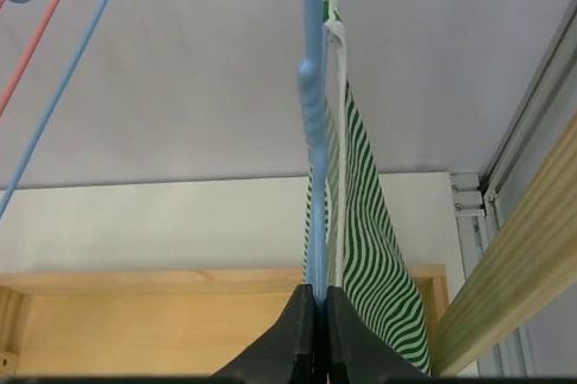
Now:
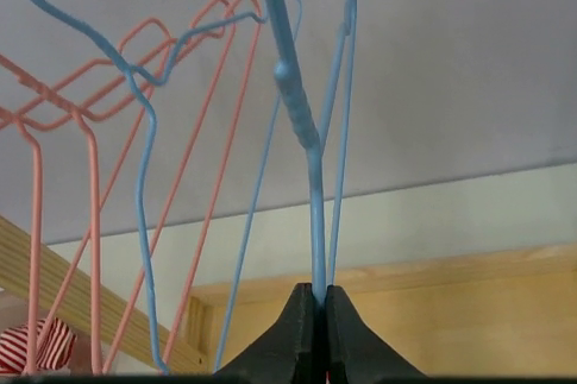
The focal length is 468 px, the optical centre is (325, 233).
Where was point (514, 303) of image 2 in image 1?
hidden
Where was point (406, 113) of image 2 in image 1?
[260, 104]
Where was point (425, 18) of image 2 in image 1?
[273, 4]
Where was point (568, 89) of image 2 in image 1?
[434, 102]
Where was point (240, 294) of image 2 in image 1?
[65, 286]
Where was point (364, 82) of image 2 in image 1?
[207, 65]
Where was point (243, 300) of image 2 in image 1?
[66, 293]
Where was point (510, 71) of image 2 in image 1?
[374, 76]
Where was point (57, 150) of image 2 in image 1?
out of view
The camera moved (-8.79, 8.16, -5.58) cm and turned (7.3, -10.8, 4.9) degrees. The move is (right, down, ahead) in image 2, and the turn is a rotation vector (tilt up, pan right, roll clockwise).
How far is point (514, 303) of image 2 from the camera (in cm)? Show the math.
Same point in image 1: hidden, so can't triangulate
Depth by eye ≈ 60.7 cm
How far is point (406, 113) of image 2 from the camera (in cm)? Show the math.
Same point in image 1: (260, 104)
Lens distortion: small
With the camera's turn undone = (260, 104) rotated by (-7.3, 10.8, -4.9) degrees = (341, 169)
Parallax in x = 341 - 406 = -65 px
Pixels from centre = 341 - 325 = 16 px
Depth = (focal length * move right - pixels from centre * move ahead) / parallax = (468 * (-8.79) - 16 * (-5.58)) / (-65) = (-4113.72 - (-89.28)) / (-65) = -4024.44 / (-65) = 61.9 cm
